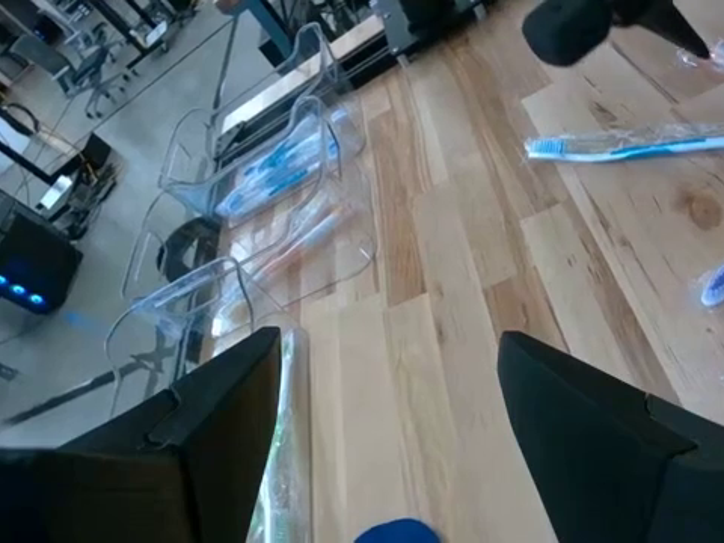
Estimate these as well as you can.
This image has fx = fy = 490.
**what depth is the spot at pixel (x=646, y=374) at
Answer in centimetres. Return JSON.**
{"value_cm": 29.1}

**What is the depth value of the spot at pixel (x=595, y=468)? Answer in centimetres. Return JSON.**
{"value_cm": 7.3}

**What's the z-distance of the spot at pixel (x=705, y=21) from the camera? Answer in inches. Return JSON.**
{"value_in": 16.1}

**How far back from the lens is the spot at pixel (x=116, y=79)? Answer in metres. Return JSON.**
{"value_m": 5.387}

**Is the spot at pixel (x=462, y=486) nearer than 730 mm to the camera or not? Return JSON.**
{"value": true}

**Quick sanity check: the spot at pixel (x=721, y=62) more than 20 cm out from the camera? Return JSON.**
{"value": true}

